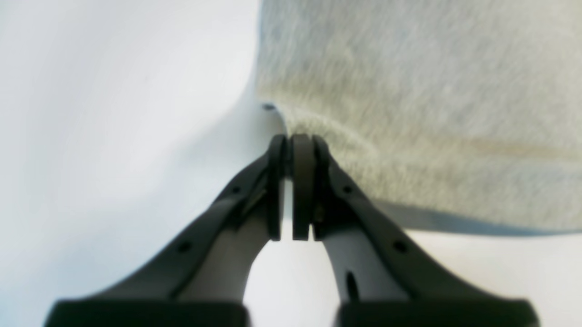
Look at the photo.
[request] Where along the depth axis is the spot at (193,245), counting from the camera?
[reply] That's 6 cm.
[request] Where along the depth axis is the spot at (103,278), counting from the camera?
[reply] That's 15 cm.
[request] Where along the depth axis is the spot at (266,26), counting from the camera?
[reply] That's 20 cm.
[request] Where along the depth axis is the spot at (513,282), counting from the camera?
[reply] That's 17 cm.
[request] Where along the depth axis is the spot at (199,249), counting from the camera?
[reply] That's 6 cm.
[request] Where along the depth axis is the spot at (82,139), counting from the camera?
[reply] That's 17 cm.
